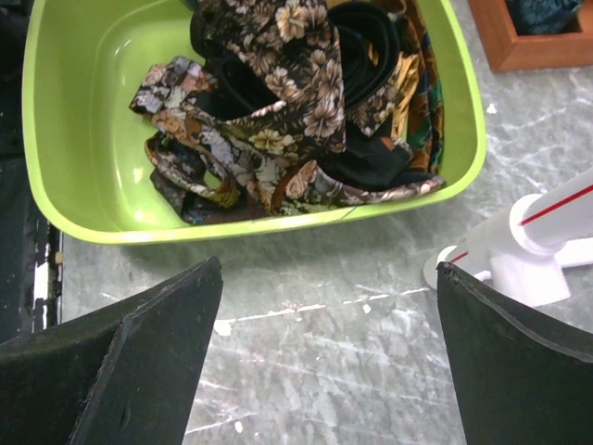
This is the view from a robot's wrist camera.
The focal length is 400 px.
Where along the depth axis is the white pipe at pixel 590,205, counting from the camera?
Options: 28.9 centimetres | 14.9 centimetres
14.9 centimetres

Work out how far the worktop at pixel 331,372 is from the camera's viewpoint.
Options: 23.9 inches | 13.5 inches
13.5 inches

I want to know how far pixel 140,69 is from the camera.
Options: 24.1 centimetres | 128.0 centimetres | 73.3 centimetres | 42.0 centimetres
42.0 centimetres

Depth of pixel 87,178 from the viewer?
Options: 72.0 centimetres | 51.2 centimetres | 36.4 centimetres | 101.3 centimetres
36.4 centimetres

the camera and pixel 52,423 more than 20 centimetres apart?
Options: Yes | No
No

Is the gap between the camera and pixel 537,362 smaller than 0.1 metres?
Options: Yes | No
Yes

